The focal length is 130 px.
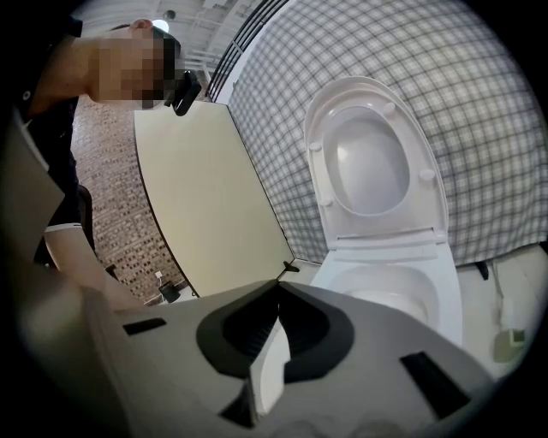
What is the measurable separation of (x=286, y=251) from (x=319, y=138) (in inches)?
40.46

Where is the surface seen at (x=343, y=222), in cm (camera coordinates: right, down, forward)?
(22.4, 1.8, 39.2)

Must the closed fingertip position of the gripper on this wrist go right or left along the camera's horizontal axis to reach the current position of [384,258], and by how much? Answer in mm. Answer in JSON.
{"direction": "right", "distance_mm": 299}

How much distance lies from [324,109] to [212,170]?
81.6 centimetres

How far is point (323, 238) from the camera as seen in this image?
846 millimetres

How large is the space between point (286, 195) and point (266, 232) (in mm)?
359

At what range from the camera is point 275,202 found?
1129 millimetres

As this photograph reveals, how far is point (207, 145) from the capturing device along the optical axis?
86.1cm

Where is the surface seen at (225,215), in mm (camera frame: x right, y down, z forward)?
(-347, -16, 882)

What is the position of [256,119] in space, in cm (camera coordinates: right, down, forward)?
(-14.0, -75.1, 84.9)

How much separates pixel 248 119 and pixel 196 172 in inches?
23.95

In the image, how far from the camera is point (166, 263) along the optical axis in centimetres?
160.4

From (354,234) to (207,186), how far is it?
2.917 feet

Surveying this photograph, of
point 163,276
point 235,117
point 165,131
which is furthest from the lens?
point 163,276

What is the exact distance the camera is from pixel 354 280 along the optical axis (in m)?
0.331

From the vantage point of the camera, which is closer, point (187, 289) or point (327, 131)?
point (327, 131)

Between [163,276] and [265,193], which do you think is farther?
[163,276]

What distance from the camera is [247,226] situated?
98.3 cm

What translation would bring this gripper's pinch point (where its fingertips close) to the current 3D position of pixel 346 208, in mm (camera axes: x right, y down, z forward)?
(223, -80, 257)

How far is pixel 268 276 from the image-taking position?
1023 mm

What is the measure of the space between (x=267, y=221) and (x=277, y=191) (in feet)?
0.910

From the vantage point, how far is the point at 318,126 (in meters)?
0.353

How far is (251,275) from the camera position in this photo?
92.3 cm

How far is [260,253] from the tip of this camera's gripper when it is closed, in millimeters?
950

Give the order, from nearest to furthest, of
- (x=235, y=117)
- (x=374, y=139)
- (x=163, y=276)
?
(x=374, y=139) → (x=235, y=117) → (x=163, y=276)

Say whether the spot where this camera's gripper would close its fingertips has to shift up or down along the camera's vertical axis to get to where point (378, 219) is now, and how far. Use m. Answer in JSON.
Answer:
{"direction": "up", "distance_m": 0.047}

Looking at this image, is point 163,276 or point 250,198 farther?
point 163,276
